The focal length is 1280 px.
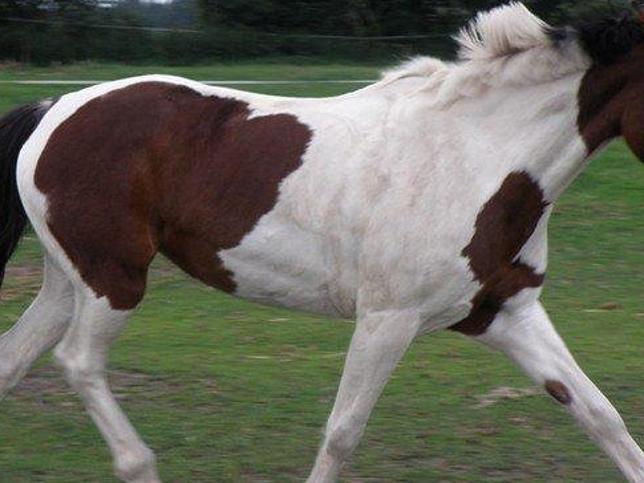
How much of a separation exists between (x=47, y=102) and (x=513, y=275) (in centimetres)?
212

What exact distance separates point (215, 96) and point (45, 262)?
40.3 inches

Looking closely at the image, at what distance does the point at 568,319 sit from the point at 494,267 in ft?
13.4

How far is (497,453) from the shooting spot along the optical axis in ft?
19.5

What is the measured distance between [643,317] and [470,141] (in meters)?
4.31

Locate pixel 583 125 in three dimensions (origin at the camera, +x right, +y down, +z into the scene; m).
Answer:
(0.97, -0.43, 4.71)

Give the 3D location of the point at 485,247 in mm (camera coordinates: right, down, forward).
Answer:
(593, 22, 4628)

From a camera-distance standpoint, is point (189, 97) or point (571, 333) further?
point (571, 333)

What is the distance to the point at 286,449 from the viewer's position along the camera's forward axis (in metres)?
6.04

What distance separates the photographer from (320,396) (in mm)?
6894

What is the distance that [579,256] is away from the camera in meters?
10.2

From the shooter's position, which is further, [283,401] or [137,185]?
[283,401]

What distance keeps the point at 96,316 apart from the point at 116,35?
16845mm

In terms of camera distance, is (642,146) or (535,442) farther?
(535,442)

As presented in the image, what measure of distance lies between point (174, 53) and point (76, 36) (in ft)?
5.45

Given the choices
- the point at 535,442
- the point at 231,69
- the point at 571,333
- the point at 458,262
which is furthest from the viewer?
the point at 231,69

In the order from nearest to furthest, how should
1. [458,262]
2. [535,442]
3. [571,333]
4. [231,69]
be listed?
[458,262] → [535,442] → [571,333] → [231,69]

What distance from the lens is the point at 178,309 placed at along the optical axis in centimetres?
899

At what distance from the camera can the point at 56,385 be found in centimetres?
707

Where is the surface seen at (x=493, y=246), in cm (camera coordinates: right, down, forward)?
(63, 2, 465)

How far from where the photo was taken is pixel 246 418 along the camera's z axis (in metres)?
6.48

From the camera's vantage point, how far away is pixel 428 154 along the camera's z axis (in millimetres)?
4714

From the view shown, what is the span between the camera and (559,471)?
5720mm
